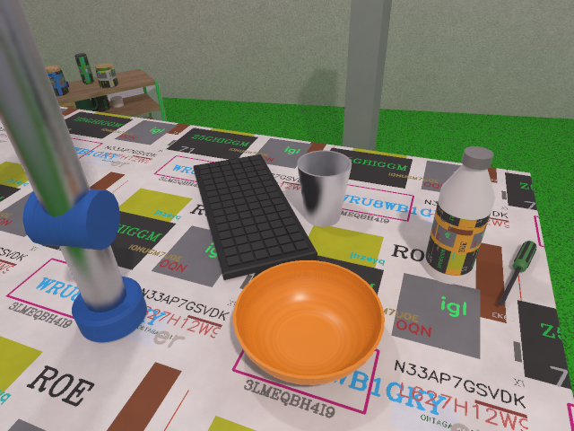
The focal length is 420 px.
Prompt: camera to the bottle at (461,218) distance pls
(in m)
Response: about 0.472 m

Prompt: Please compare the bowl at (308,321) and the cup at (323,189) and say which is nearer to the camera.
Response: the bowl

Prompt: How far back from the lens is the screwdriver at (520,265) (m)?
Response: about 0.534 m

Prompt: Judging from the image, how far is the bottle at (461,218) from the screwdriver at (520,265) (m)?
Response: about 0.134 m

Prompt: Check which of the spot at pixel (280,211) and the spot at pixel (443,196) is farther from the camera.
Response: the spot at pixel (280,211)

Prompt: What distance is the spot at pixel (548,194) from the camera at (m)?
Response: about 2.367 m

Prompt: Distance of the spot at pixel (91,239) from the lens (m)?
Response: about 0.388 m

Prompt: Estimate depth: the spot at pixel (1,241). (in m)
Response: about 0.623 m

